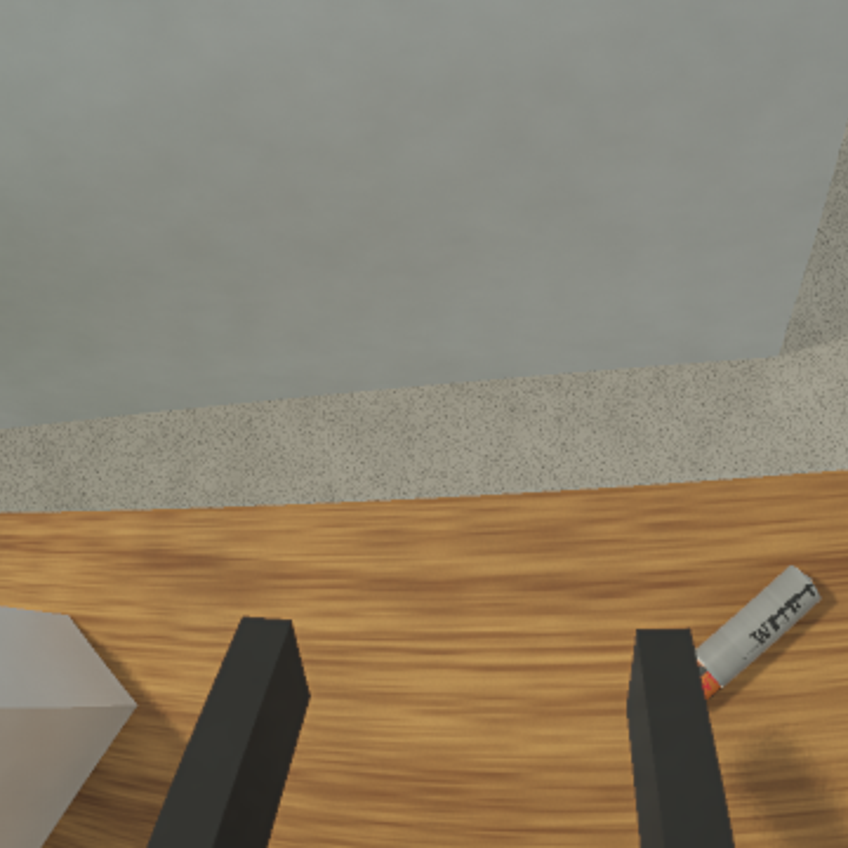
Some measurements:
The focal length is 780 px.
The lateral and vertical move bringing the gripper in line with pixel (564, 816) is 21 mm right and 126 mm down.
For the fingertips to be even with the battery near (754, 627), the arm must advance 79 mm.
To grasp the battery near (754, 627), the jaws have to slide right.
The separation between the fingertips and pixel (227, 564) measures 182 mm.
The estimated depth of pixel (564, 816) from the camera is 219 mm.
